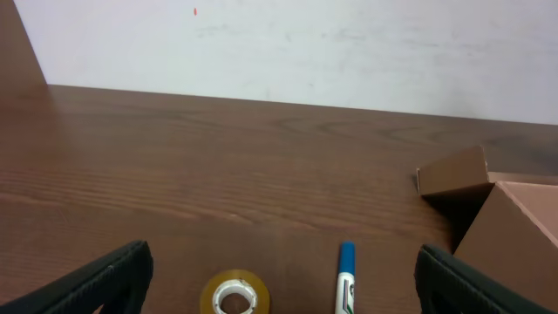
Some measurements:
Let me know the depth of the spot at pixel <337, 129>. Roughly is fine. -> 52 centimeters.
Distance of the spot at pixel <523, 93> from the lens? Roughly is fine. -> 55 centimeters.
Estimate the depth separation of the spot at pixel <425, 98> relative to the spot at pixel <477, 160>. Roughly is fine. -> 29 centimeters.
